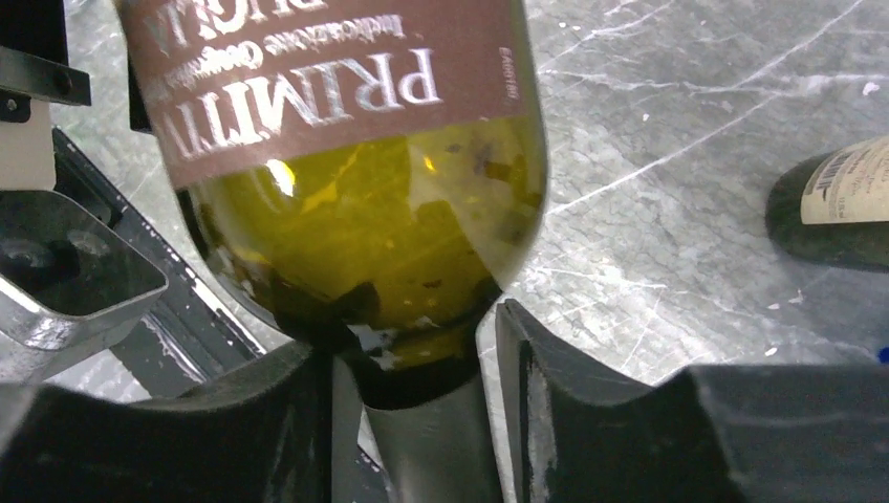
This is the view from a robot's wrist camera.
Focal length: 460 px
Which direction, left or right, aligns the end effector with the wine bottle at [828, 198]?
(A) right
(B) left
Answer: (A) right
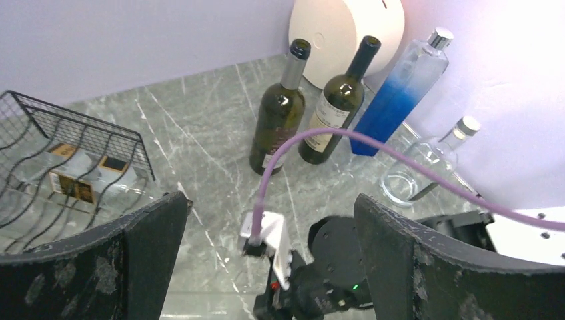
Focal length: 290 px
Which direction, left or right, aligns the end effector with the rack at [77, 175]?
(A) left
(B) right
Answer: (A) left
